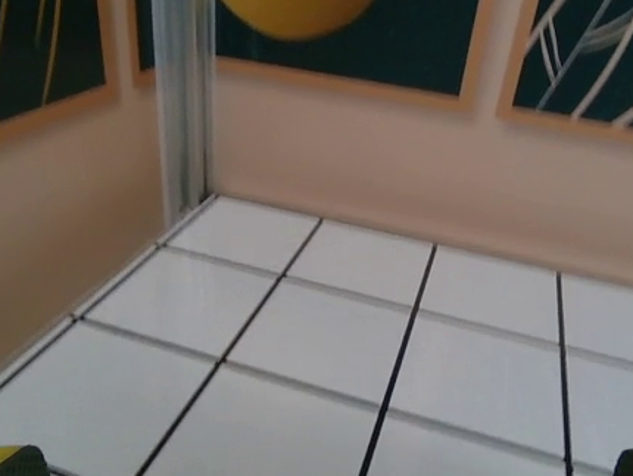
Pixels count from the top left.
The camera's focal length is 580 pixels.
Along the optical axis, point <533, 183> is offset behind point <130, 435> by 18.8 cm.
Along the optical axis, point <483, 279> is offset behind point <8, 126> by 8.6 cm.
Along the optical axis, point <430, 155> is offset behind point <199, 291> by 9.1 cm.
